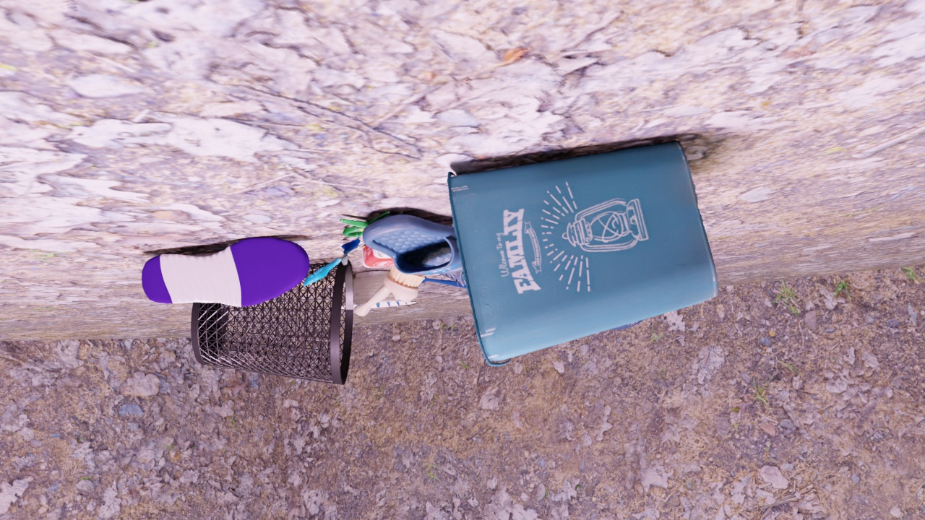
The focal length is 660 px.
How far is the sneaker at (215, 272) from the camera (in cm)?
95.6
